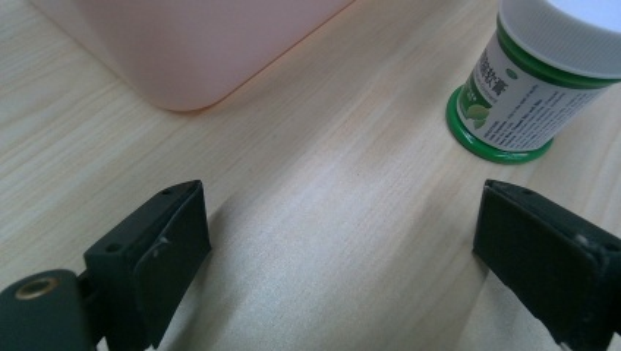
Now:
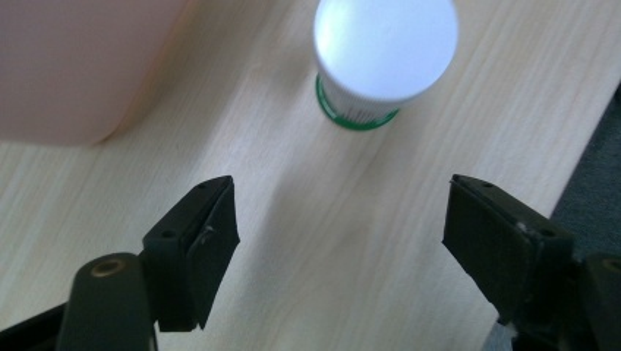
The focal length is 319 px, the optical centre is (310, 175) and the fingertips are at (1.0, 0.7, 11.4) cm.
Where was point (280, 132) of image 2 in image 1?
[400, 146]
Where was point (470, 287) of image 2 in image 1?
out of view
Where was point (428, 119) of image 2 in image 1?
[584, 166]
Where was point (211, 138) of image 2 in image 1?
[316, 136]
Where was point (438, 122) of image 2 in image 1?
[599, 172]
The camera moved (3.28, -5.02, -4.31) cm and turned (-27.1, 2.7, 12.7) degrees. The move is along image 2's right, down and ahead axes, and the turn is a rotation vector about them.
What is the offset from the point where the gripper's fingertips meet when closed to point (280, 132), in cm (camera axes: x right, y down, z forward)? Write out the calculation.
In image 1: (400, 146)
Lens distortion: small
Corrected for the turn = (400, 146) rotated by (27.1, -2.7, -12.7) degrees = (371, -47)
Disparity in y = -47 - 132 = -179 px
Pixels from centre = -47 - 175 = -222 px
Depth = (focal length × move down - pixels from centre × move ahead) / disparity = (319 × (-5.02) - (-222) × (-4.31)) / (-179) = (-1601.38 - 956.82) / (-179) = -2558.2 / (-179) = 14.3 cm
Right of the camera = (x - centre x) × depth / focal length = (280 - 310) × 14.3 / 319 = -1.3 cm
Down from the camera = (y - centre y) × depth / focal length = (132 - 175) × 14.3 / 319 = -1.9 cm
From the fingertips = (right, down, depth) - fingertips = (-1.3, -1.9, 14.3) - (1.0, 0.7, 11.4) = (-2.3, -2.6, 2.9) cm
Is that point where the fingertips would close? no
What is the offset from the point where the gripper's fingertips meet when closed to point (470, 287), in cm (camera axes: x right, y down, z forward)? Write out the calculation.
In image 1: out of view, so can't triangulate
Depth by eye ≈ 14.3 cm
Right of the camera = (x - centre x) × depth / focal length = (470 - 310) × 14.3 / 319 = 7.2 cm
Down from the camera = (y - centre y) × depth / focal length = (287 - 175) × 14.3 / 319 = 5.0 cm
From the fingertips = (right, down, depth) - fingertips = (7.2, 5.0, 14.3) - (1.0, 0.7, 11.4) = (6.2, 4.3, 2.9) cm
Is that point where the fingertips would close? no
